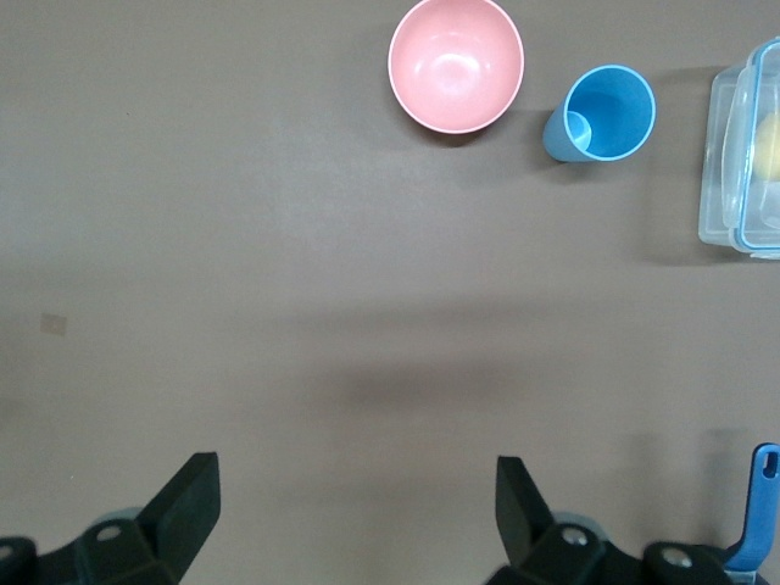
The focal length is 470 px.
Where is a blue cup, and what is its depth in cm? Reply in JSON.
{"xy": [605, 118], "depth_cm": 49.1}
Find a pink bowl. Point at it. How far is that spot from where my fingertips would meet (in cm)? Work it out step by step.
Where the fingertips would meet: pixel (362, 466), depth ≈ 16.4 cm
Pink bowl: pixel (456, 61), depth ≈ 50.4 cm
Ahead = object depth − fingertip depth = 50.4 − 16.4 = 34.0 cm
Right of the fingertips ≈ 7.9 cm
Down from the fingertips ≈ -31.0 cm
Distance = √(ahead² + right² + down²) = √(34.0² + 7.9² + (-31.0)²) = 46.7 cm
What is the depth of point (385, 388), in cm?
56.5
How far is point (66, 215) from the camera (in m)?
0.539
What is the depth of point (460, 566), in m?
0.595
